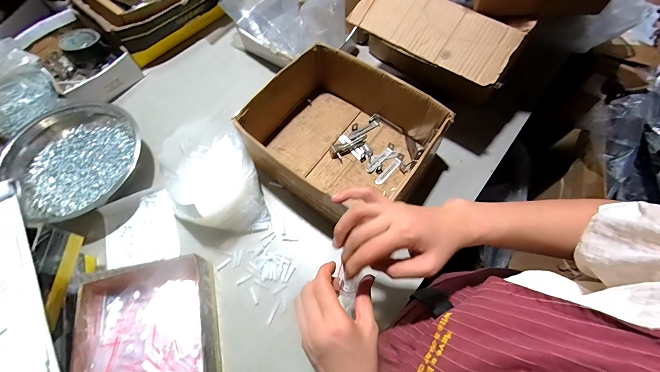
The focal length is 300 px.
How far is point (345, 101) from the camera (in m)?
0.51
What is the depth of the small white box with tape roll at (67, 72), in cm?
68.5
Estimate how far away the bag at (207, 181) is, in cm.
54.3
